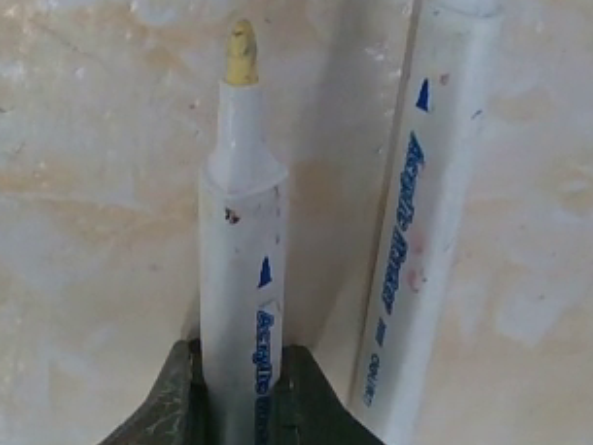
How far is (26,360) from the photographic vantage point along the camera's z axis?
0.487 ft

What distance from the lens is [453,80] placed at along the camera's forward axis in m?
0.113

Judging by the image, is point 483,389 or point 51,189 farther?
point 483,389

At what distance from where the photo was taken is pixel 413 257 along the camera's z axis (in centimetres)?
12.8

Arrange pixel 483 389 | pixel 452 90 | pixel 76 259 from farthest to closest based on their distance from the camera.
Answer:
pixel 483 389 > pixel 76 259 > pixel 452 90

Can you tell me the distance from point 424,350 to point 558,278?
0.097ft

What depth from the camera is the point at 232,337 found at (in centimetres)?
12.2

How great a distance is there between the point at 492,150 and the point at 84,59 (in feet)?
0.226

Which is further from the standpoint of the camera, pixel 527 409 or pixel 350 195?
pixel 527 409

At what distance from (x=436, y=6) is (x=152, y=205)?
0.188 feet

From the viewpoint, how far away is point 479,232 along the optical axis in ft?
0.455

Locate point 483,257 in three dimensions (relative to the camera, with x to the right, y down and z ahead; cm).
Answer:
(3.4, 0.7, 14.2)

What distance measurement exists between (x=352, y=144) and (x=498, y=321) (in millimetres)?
49

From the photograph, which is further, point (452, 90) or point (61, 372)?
point (61, 372)

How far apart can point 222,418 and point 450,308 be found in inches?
1.92

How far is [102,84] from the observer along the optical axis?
0.398 ft

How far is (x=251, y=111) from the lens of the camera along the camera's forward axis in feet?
0.381

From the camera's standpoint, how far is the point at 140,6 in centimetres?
11.6

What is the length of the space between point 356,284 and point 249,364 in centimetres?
2.9

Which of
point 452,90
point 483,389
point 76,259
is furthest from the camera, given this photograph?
point 483,389

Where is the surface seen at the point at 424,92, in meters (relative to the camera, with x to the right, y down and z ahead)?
(0.019, -0.020, 0.116)

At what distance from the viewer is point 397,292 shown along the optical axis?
13.3 centimetres

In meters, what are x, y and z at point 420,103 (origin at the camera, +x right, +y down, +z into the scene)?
(0.019, -0.018, 0.117)
